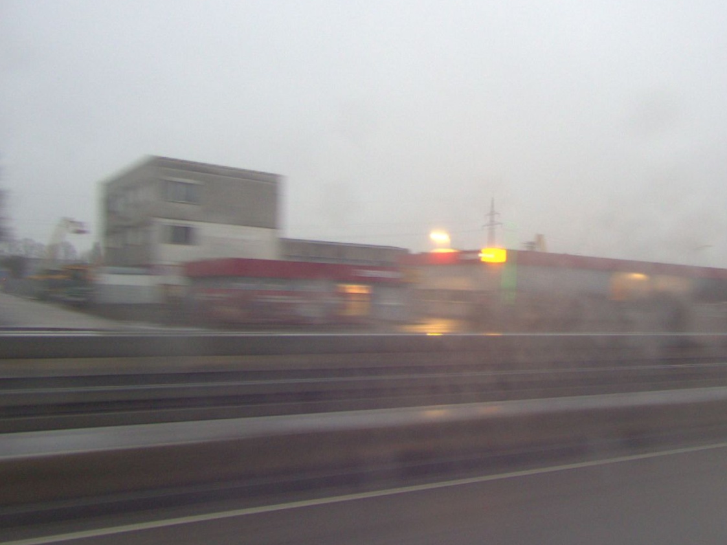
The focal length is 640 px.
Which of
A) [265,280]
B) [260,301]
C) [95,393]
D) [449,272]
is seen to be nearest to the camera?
[95,393]

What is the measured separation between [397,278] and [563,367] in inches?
1346

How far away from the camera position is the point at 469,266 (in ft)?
162

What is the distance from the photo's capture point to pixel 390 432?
6981 mm

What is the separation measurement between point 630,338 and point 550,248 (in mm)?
41979

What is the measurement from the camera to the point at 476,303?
2414cm

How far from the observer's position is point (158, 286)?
34.2 meters

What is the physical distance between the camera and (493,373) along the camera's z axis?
23.0 feet

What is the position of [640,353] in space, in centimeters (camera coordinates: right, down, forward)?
(409, 115, 897)

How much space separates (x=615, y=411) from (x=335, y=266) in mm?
32108

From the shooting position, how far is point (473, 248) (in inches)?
1929

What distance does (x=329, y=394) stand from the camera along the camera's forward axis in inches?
244

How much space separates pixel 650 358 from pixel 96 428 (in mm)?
7240

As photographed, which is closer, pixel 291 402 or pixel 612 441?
pixel 291 402

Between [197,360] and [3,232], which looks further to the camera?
[3,232]

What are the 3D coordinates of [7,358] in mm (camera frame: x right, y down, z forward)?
(-2793, 667, 5401)

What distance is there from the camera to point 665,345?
28.4 ft

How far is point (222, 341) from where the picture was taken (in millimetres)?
6040

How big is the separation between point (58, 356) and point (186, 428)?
1.19 metres

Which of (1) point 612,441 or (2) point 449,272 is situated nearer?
(1) point 612,441

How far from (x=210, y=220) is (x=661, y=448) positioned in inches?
2025

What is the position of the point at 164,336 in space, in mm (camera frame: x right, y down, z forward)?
(-1721, 550, 5807)

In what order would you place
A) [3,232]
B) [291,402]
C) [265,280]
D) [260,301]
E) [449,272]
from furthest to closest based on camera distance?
[449,272]
[3,232]
[265,280]
[260,301]
[291,402]
